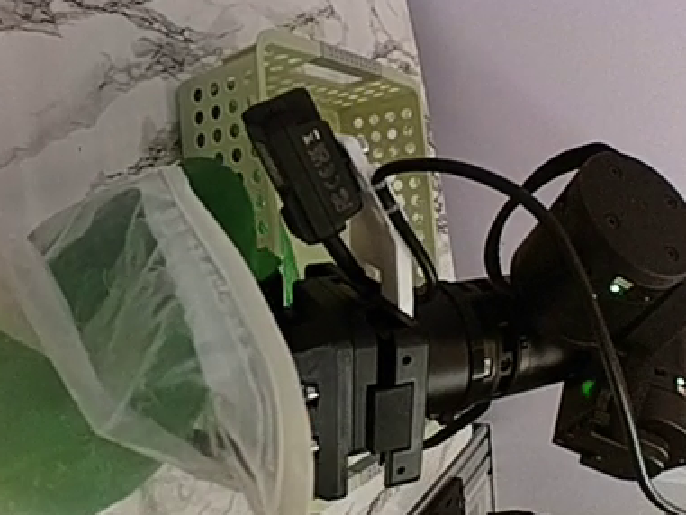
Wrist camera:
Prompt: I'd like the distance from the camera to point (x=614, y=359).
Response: Approximately 21.8 cm

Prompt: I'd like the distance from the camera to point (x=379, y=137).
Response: Approximately 52.2 cm

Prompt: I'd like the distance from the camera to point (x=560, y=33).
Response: Approximately 64.8 cm

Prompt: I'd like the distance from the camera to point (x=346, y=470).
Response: Approximately 20.9 cm

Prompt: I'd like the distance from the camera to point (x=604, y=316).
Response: Approximately 21.5 cm

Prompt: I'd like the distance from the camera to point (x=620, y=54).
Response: Approximately 61.8 cm

